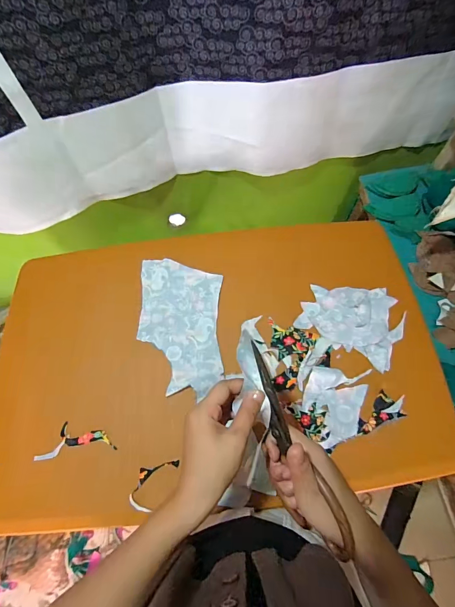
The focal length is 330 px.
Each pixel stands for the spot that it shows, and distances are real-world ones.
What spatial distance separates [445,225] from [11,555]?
130.8 cm

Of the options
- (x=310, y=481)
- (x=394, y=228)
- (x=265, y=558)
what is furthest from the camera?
(x=394, y=228)

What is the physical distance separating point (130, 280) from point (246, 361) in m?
0.491

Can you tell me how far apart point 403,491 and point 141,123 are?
125.9 centimetres

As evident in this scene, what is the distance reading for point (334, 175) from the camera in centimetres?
92.0

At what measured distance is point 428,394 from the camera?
55.5 centimetres

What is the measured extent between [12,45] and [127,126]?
22.0 cm

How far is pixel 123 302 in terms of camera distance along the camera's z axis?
0.725 meters

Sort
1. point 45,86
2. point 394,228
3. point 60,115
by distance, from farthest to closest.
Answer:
1. point 394,228
2. point 60,115
3. point 45,86

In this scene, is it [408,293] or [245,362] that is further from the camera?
[408,293]

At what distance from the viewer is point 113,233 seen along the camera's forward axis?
966mm

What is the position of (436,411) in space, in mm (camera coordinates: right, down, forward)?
(345, 178, 541)

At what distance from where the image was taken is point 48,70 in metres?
0.528

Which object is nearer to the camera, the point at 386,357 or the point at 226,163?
the point at 386,357

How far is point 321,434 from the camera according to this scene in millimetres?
510

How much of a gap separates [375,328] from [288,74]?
49.1cm

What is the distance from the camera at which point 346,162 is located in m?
0.887

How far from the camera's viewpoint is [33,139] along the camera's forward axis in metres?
0.614

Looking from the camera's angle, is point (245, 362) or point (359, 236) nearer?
point (245, 362)

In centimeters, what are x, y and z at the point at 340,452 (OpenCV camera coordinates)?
(22.1, 29.0, 64.0)

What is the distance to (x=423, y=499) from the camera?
1.030 meters

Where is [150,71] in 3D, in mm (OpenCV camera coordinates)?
(-139, -416, 588)

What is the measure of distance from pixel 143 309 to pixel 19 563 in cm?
75.5
